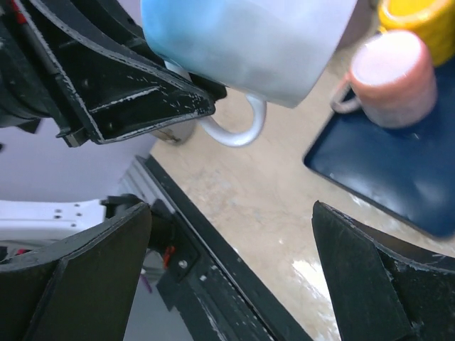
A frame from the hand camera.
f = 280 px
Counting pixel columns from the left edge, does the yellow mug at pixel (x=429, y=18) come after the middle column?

yes

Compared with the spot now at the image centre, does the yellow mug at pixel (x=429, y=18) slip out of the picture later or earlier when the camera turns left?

earlier

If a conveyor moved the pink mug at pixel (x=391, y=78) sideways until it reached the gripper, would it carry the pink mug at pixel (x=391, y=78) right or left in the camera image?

left

